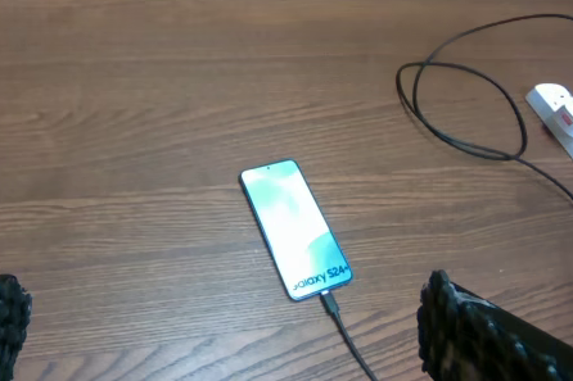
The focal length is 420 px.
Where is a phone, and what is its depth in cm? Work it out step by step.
Location: (302, 245)
Opposite edges: (270, 164), (323, 290)
Size in the image = √((323 − 270)² + (290 − 164)²) = 137 px
Physical size ≈ 15.6 cm
Depth = focal length × physical size / size in the image = 420 × 15.6 / 137 = 47.8 cm
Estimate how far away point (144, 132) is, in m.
0.521
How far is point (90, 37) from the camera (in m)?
0.604
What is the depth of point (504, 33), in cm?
76.7
